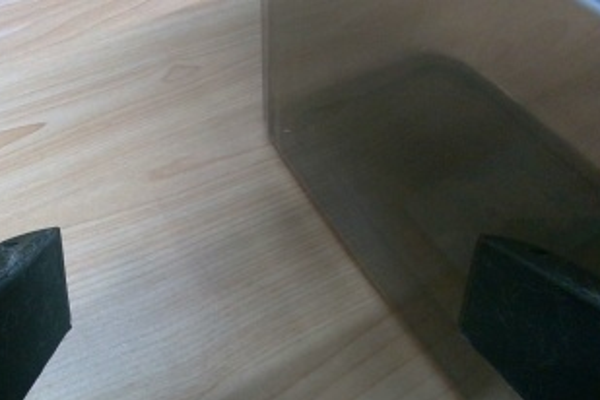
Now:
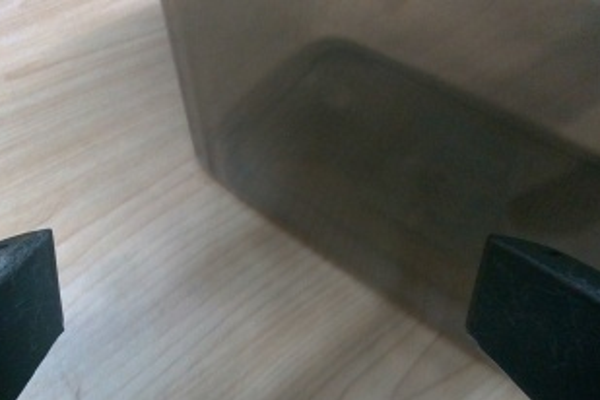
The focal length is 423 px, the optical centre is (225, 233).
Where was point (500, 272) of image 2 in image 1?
on the gripper
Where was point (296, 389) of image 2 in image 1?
out of view
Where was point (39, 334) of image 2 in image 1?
on the gripper
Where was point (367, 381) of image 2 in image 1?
out of view
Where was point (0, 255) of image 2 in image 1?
on the gripper
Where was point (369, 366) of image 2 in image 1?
out of view
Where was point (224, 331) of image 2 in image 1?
out of view
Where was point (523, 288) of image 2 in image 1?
on the gripper
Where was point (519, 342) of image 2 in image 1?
on the gripper
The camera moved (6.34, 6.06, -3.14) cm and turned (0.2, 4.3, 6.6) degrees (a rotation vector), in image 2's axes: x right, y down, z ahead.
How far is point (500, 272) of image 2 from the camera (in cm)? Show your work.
Match in image 1: it moves with the camera, so can't triangulate
Estimated depth ≈ 8.1 cm
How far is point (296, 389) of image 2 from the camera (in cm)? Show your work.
Match in image 1: out of view, so can't triangulate
Estimated depth ≈ 14.2 cm
